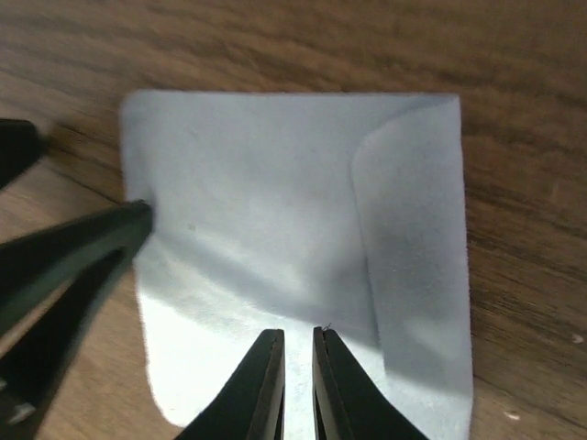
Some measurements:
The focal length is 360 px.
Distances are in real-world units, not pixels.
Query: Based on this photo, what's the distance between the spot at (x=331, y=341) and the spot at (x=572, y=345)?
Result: 2.3 in
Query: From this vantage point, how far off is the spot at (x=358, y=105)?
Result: 3.6 in
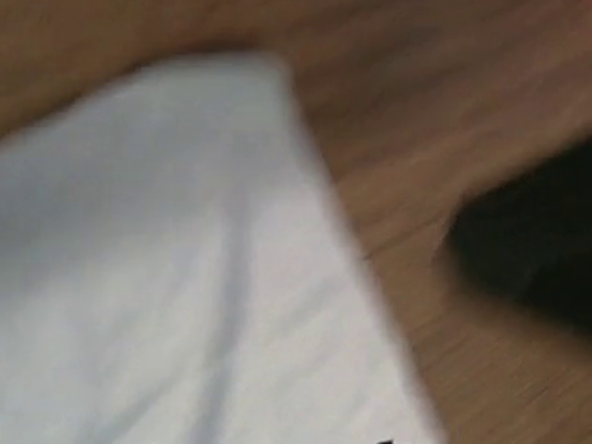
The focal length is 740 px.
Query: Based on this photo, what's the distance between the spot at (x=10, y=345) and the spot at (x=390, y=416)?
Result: 4.0 in
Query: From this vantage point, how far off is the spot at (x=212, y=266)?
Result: 6.6 in
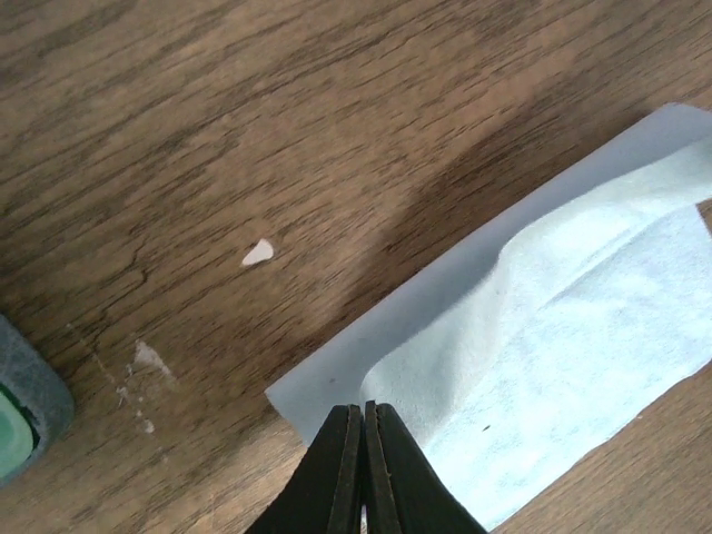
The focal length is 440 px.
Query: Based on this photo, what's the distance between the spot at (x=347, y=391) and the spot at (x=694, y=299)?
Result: 4.4 in
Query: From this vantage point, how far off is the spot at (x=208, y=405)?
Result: 4.3 in
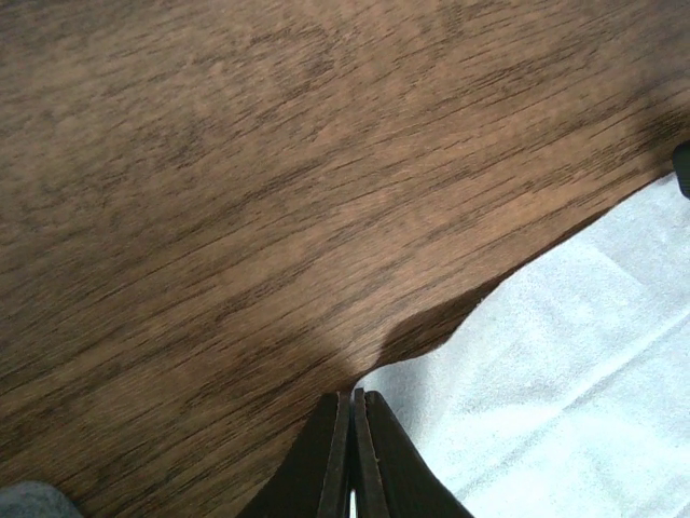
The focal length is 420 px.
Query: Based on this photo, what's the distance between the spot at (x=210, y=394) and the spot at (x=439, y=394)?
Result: 2.1 in
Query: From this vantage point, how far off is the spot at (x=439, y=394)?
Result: 4.0 in
